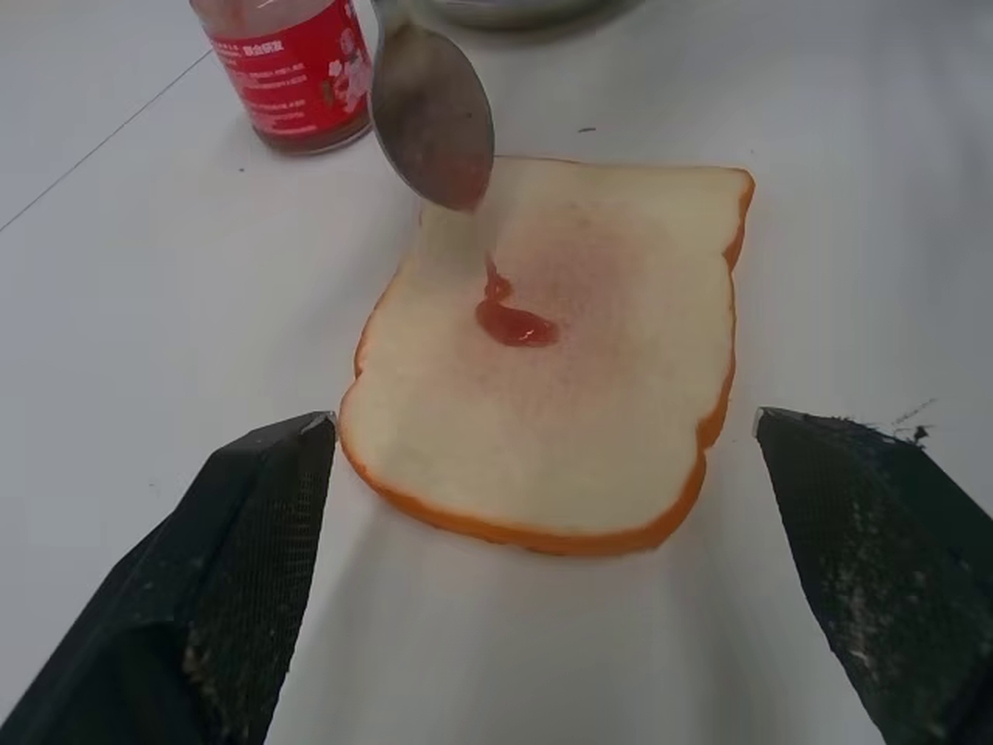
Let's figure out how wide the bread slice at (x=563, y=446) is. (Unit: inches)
3.9 in
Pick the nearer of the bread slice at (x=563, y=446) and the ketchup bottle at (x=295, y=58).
The bread slice
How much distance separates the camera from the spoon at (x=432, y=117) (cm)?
15.7 cm
